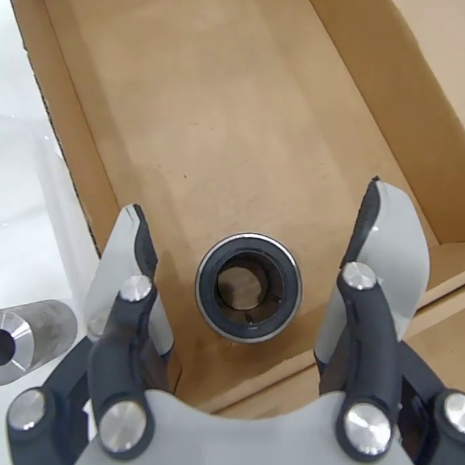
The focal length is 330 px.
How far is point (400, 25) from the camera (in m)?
0.195
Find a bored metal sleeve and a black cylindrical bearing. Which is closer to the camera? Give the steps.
Bored metal sleeve: pixel (5, 344), depth ≈ 16.3 cm
Black cylindrical bearing: pixel (248, 279), depth ≈ 21.5 cm
Compare the depths: 16.3 < 21.5
Closer to the camera: bored metal sleeve
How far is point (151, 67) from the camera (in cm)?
24.5
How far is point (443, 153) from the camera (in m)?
0.202
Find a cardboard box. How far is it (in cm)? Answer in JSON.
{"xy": [245, 39], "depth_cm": 25.5}
